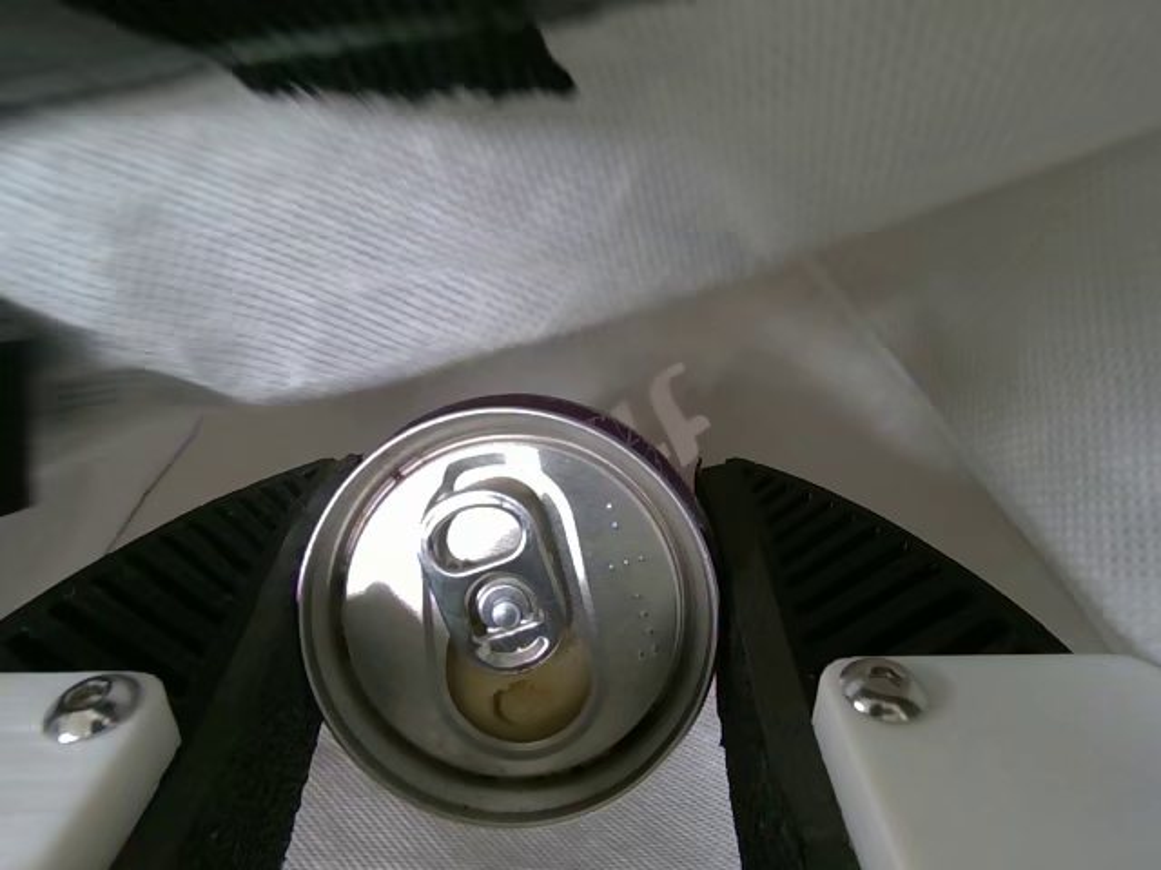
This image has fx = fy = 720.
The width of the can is fifty-four millimetres.
